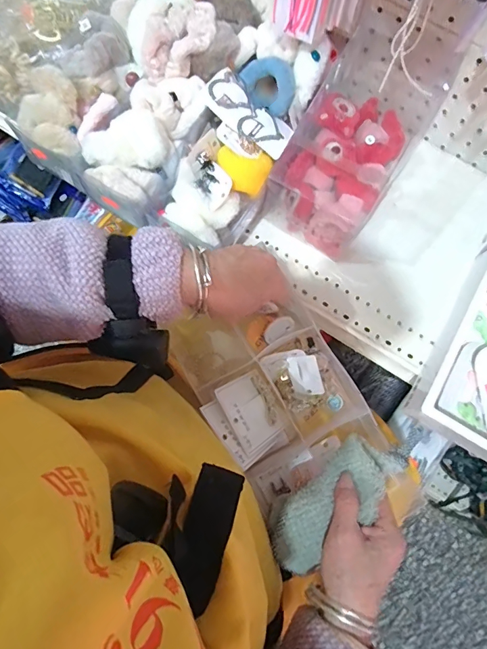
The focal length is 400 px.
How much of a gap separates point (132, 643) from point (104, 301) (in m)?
0.243

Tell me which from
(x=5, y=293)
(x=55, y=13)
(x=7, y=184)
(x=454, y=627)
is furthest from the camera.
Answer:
(x=454, y=627)

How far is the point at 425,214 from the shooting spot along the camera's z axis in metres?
0.536

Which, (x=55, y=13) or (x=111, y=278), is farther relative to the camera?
(x=55, y=13)

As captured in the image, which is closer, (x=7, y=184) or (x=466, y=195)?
(x=466, y=195)

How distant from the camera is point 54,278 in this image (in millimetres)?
321

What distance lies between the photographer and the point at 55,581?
0.144m

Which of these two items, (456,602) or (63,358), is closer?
(63,358)

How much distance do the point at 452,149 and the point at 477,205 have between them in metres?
0.088

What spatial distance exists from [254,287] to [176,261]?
7.9cm

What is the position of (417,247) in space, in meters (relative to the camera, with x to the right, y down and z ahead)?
(0.227, -0.100, 0.526)

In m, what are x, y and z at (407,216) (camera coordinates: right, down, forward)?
(0.217, -0.143, 0.534)

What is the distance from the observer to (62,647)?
0.435ft

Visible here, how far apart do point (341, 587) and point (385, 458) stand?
12.9cm

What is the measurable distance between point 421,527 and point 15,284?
1086 mm

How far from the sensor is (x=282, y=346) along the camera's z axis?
0.496 m

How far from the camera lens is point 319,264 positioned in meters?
0.517

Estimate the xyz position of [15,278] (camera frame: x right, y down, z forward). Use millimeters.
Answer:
(-178, -36, 316)

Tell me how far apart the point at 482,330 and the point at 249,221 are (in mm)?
312

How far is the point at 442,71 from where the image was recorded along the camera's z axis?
47.4 centimetres

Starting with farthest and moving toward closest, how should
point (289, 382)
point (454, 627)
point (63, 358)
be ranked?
point (454, 627) → point (289, 382) → point (63, 358)

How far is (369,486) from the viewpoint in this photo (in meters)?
0.372

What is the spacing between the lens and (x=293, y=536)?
1.236 ft
